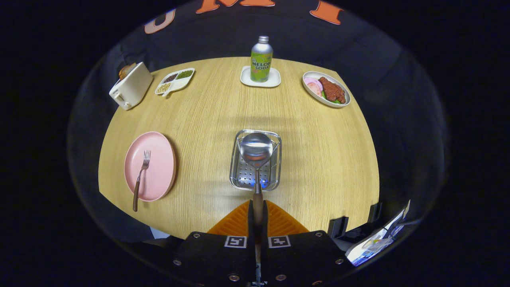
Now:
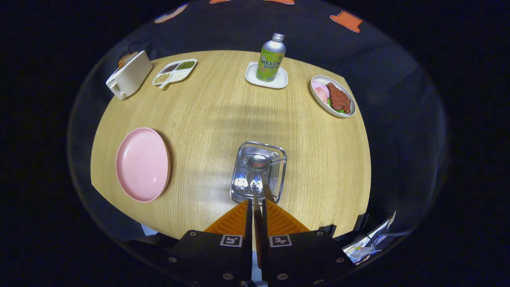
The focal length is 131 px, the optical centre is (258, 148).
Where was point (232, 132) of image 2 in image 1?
[232, 130]
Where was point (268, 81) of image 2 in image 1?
[262, 82]
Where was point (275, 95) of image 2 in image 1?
[270, 93]
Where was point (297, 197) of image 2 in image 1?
[302, 188]
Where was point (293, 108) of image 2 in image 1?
[288, 103]
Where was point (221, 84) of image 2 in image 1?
[219, 89]
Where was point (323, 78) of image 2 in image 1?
[314, 74]
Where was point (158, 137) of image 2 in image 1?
[164, 139]
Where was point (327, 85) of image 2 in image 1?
[319, 79]
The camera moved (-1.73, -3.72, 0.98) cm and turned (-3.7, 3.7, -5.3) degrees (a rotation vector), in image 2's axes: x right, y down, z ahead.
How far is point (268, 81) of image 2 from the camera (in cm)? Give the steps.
In image 1: (262, 82)
Lens distortion: too large to triangulate
Depth by eye ≈ 35.5 cm
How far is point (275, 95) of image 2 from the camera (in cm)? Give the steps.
In image 1: (270, 93)
Lens distortion: too large to triangulate
Depth by eye ≈ 34.7 cm
